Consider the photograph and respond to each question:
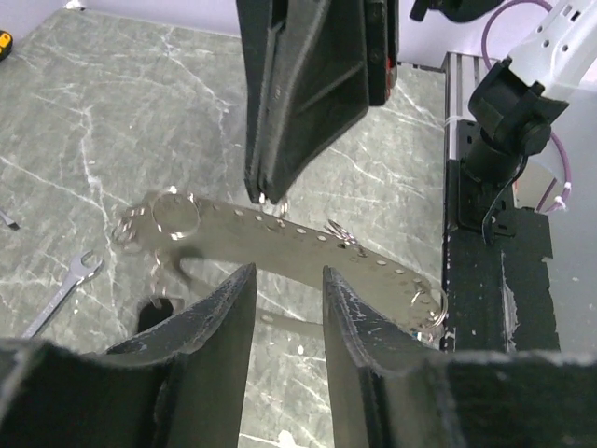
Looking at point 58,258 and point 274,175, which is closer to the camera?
point 274,175

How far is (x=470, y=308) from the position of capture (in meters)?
0.42

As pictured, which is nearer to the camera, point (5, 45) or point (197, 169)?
point (197, 169)

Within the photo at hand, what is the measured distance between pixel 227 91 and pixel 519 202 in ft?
1.45

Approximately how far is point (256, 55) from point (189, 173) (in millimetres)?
378

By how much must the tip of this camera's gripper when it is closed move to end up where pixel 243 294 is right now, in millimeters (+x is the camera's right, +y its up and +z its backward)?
(-12, -2, 30)

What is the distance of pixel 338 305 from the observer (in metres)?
0.10

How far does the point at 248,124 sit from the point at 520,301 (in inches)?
15.29

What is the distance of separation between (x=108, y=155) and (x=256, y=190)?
44.1cm

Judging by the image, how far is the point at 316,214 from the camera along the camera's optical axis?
0.49m

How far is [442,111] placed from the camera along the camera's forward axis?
0.61 metres

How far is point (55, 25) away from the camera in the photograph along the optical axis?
702mm

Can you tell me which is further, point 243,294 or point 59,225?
point 59,225

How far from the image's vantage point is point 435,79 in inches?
26.01

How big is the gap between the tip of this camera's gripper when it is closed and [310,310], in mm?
274

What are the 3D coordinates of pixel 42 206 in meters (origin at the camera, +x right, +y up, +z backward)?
(-0.301, 0.020, -0.474)

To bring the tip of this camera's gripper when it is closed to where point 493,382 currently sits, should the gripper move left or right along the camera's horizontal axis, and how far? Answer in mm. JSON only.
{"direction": "right", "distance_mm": 19}

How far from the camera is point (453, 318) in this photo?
0.41 m

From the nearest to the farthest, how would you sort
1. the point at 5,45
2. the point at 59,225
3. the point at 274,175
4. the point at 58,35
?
the point at 274,175
the point at 59,225
the point at 5,45
the point at 58,35

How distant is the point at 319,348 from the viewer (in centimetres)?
39.1

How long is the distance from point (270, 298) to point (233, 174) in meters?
0.18

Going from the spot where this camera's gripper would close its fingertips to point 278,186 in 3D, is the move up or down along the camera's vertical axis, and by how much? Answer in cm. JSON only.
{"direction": "up", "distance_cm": 3.3}

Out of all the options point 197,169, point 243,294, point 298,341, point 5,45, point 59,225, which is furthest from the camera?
point 5,45

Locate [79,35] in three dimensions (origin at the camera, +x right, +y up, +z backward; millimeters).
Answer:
(-374, 323, -690)

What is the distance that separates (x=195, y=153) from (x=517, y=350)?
1.445ft

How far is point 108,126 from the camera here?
56.0 cm

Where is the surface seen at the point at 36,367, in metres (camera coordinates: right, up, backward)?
(-0.022, -0.012, -0.033)
